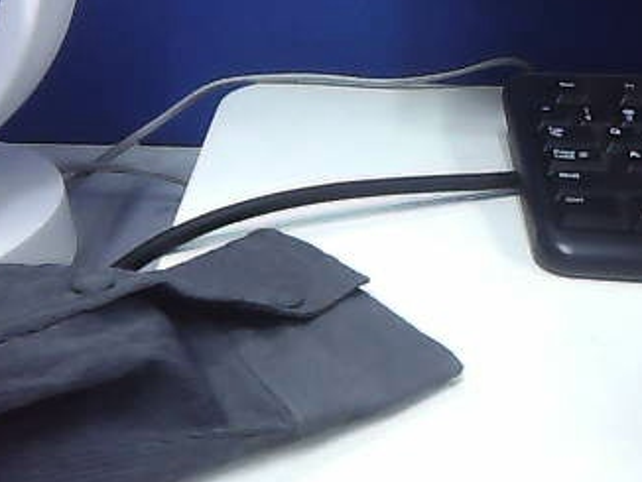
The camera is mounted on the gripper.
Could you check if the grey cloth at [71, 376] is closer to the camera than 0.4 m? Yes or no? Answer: yes
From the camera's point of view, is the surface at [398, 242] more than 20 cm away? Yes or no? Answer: yes
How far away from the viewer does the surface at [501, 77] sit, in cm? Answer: approximately 56.4 cm
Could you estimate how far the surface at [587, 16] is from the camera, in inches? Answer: approximately 21.3 in
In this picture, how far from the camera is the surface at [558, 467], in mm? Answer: approximately 252 mm
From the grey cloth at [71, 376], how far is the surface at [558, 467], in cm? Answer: approximately 13.5 cm
